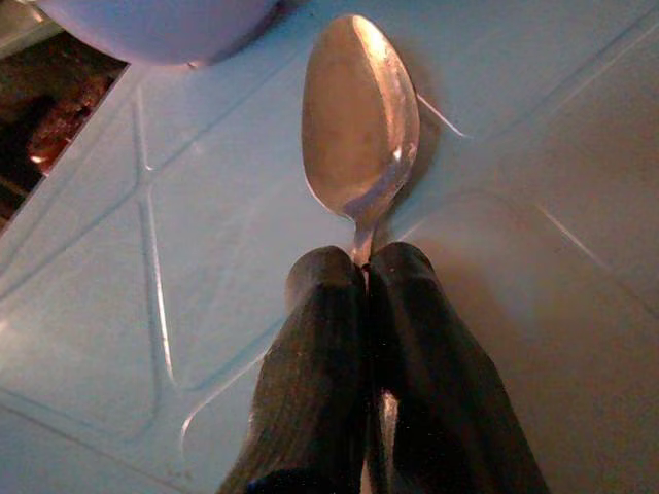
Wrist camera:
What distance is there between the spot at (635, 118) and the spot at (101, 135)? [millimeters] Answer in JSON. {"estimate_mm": 230}
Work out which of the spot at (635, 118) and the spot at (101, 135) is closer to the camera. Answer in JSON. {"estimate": "spot at (635, 118)"}
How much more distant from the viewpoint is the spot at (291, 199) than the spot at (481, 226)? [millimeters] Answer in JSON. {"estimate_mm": 22}
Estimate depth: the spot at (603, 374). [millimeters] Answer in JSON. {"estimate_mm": 77}
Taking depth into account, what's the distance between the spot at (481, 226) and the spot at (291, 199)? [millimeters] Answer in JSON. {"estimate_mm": 54}
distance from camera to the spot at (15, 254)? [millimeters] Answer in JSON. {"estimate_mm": 190}
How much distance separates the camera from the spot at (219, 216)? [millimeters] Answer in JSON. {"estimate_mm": 138}
